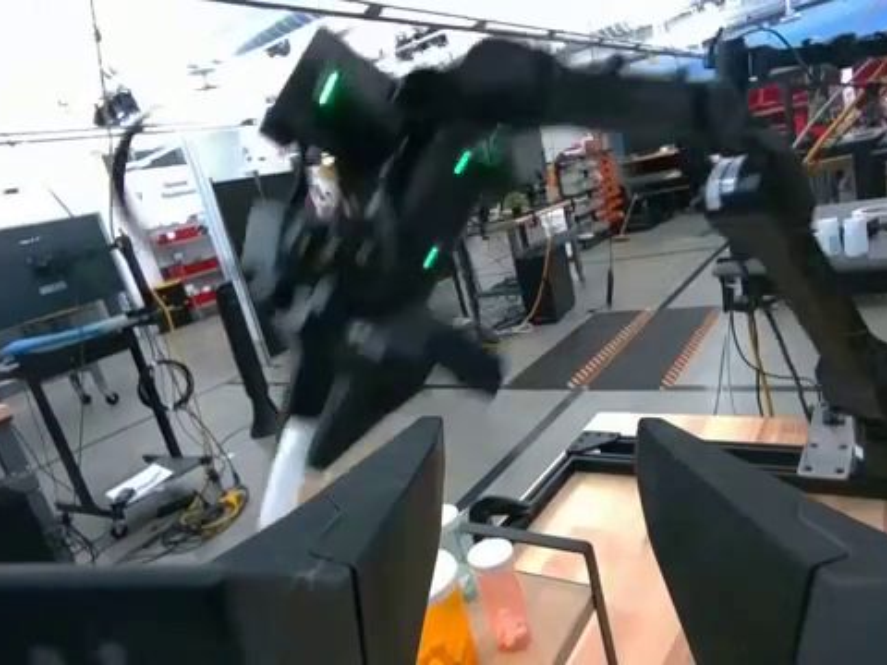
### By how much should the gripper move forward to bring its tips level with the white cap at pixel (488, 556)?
Approx. 0.181 m.

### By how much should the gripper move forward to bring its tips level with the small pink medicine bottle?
Approx. 0.175 m.

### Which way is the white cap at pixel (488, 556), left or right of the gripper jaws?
Left.

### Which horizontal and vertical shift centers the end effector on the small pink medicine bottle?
Left 0.003 m, then down 0.199 m.

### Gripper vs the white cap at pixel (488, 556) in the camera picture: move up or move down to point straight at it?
Down.

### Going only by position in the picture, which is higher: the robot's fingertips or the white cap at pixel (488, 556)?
The robot's fingertips.

